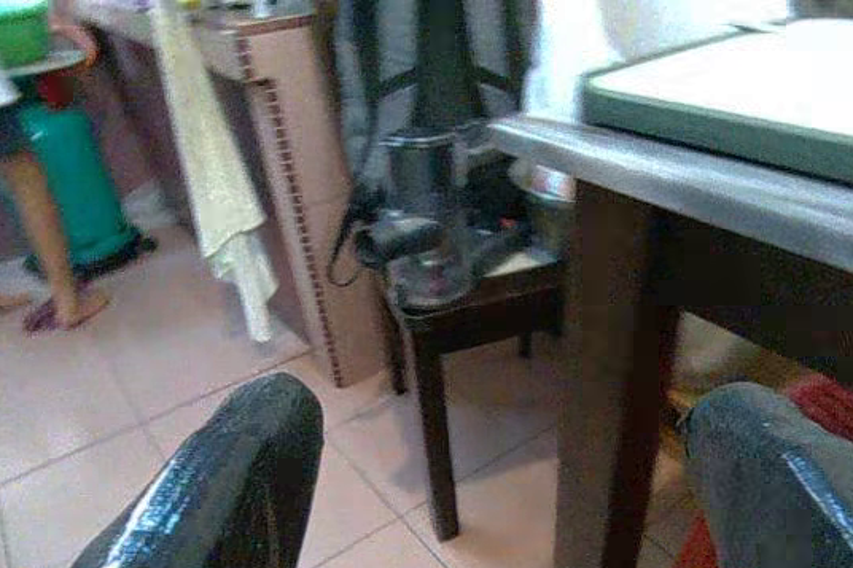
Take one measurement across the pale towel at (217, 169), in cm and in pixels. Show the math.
True size ≈ 10.9 cm
Endpoints: (185, 177), (242, 164)
Apparent size = √((242 − 185)² + (177 − 164)²) = 58 px
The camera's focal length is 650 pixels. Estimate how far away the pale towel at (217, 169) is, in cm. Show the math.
Depth = focal length × true size ÷ apparent size = 650 × 10.9 ÷ 58 = 122.2 cm
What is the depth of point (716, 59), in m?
0.416
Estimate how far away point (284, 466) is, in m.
0.083
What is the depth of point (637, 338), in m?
0.443
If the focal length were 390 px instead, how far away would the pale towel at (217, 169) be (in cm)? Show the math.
Depth = focal length × true size ÷ apparent size = 390 × 10.9 ÷ 58 = 73.3 cm
